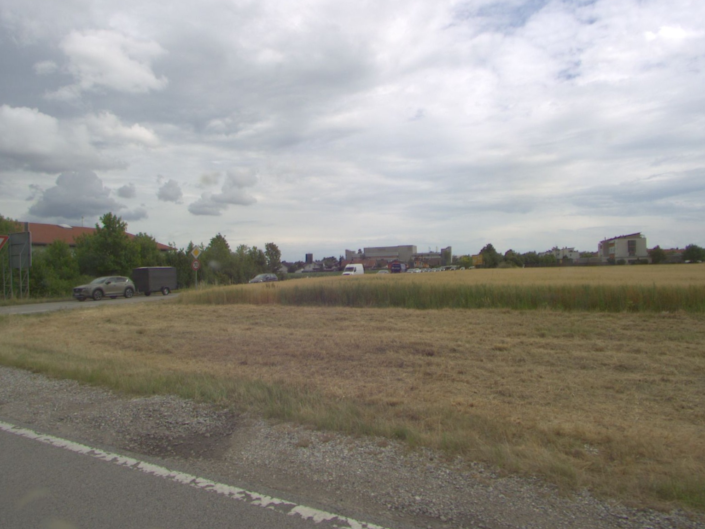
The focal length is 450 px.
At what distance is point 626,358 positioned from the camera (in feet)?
28.2

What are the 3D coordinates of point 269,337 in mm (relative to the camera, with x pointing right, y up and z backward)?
(-2085, -1747, -11130)

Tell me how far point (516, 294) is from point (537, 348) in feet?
28.1

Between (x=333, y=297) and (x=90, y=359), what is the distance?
1294 cm

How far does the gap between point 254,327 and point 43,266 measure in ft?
112

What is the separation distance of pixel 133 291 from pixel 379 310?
79.9 ft

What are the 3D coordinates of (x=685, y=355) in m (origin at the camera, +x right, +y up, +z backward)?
(6.11, -1.62, -8.79)

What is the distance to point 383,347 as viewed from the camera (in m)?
9.24

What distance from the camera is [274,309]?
17.8 m

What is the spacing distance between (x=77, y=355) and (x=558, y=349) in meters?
9.61

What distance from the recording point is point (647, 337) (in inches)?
425

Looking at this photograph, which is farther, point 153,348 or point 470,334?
point 470,334

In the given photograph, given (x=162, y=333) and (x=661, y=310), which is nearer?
(x=162, y=333)

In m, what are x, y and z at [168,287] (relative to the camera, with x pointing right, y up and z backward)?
(-15.33, -1.86, -36.53)

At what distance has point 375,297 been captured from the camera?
19.8m

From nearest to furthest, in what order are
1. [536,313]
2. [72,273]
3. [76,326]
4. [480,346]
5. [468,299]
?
[480,346], [76,326], [536,313], [468,299], [72,273]

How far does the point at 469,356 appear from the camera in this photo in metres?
8.57

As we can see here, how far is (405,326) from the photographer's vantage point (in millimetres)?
12847

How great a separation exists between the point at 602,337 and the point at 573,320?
8.28 ft

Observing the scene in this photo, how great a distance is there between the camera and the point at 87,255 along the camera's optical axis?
4487 centimetres

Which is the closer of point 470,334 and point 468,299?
point 470,334

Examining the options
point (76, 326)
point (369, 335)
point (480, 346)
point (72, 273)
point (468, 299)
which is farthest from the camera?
point (72, 273)

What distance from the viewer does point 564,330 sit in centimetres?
1179
